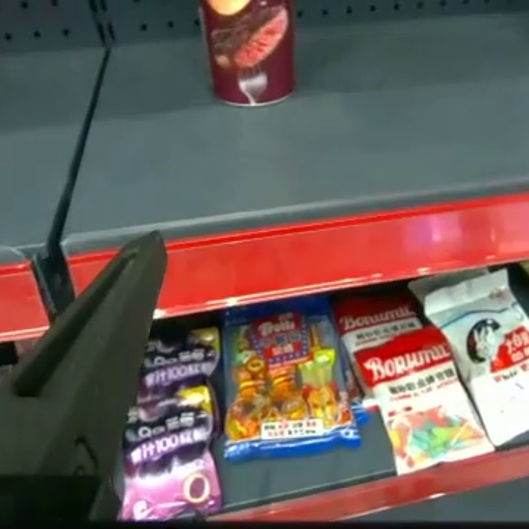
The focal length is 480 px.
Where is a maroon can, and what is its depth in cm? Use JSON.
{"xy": [249, 24], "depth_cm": 31.3}
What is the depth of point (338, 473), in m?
0.57
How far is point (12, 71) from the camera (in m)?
0.43
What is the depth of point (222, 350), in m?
0.66
